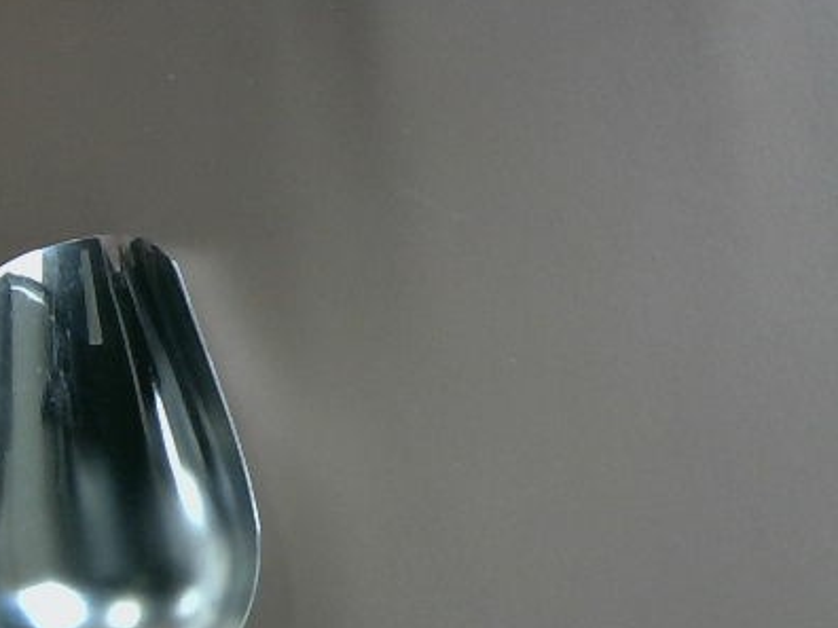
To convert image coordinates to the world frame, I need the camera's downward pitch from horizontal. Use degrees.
around 85°

